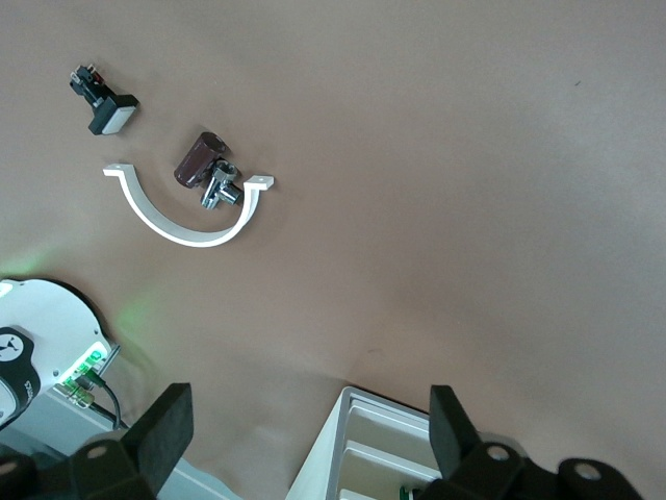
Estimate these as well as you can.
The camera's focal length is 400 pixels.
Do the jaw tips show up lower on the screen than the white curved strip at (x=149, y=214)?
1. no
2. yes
2. yes
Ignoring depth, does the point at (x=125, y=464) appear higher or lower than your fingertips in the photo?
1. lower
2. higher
1. lower
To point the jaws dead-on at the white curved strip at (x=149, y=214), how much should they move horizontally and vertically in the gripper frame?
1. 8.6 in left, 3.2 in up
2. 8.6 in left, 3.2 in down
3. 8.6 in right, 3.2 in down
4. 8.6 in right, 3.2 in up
1. 8.6 in left, 3.2 in up
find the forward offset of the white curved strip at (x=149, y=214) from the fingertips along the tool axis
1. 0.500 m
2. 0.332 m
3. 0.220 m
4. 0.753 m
2. 0.332 m
